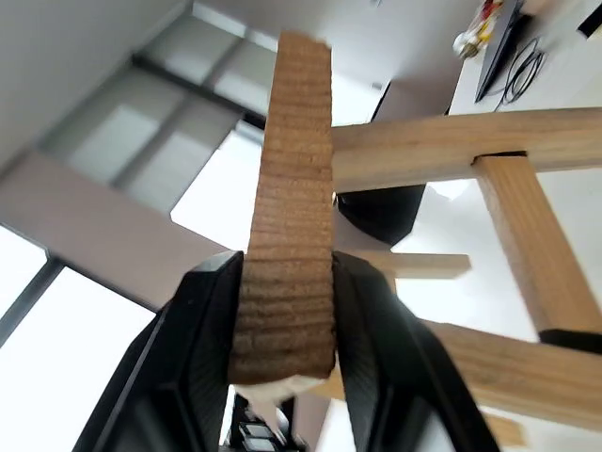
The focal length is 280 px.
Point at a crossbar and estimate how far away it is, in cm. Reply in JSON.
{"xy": [523, 240], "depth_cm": 11.6}
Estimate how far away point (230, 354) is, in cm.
7.7
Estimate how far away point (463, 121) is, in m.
0.132
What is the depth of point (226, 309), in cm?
7.5
